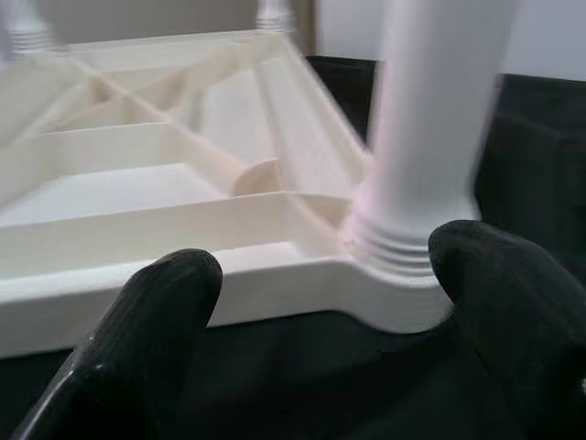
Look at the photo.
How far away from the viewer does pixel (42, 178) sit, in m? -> 0.231m
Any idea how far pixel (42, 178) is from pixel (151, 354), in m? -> 0.219m
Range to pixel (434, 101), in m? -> 0.110m
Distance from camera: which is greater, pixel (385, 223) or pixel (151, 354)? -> pixel (385, 223)
